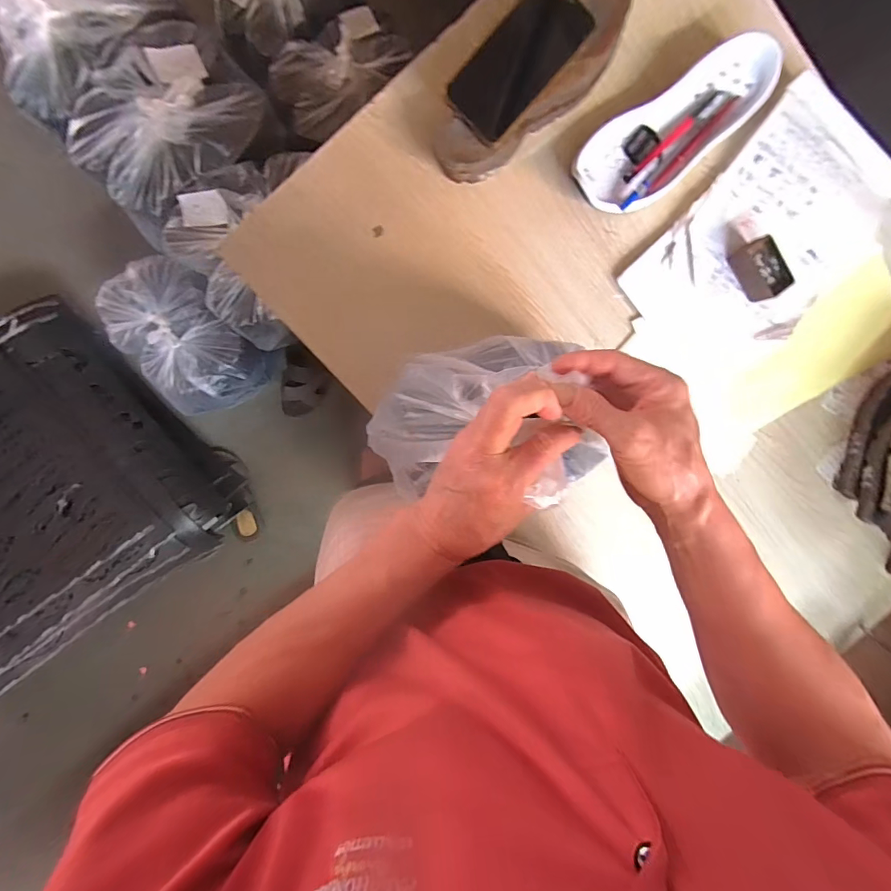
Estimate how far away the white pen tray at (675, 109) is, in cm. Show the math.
Endpoints: (585, 199), (778, 42)
Real size: about 28.6 cm
Size in the image = sqrt((778 - 585)^2 + (199 - 42)^2) = 249 px
Focal length: about 450 px
Depth = focal length * real size / size in the image = 450 * 28.6 / 249 = 51.7 cm
